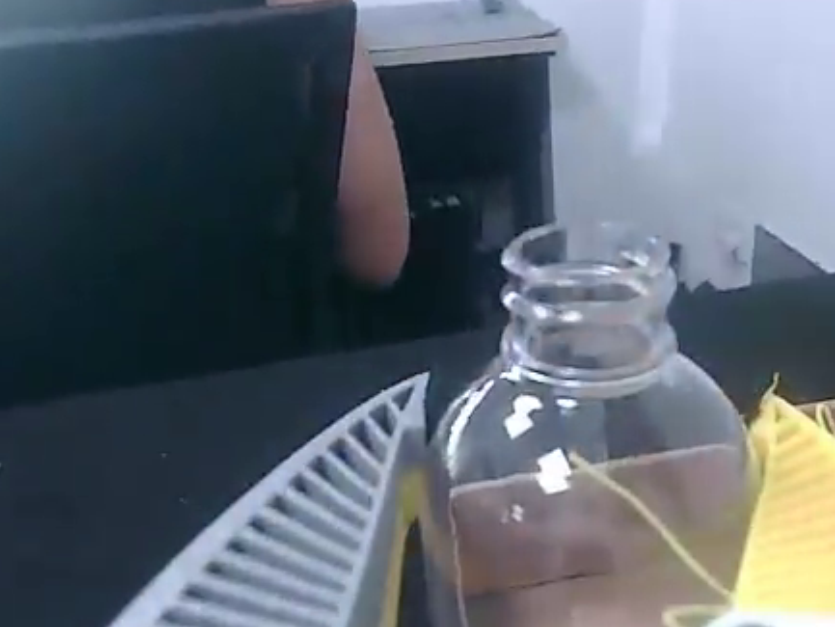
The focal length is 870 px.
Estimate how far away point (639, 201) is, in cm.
185.1
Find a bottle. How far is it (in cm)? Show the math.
Pixel: (592, 452)
Endpoints: (430, 467), (751, 467)
Size in pixels = 751 − 430 = 321 px
Physical size ≈ 4.1 cm
Distance from the camera = focal length × physical size ÷ size in pixels = 870 × 4.1 ÷ 321 = 11.1 cm
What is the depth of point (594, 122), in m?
1.96
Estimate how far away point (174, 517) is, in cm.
35.9
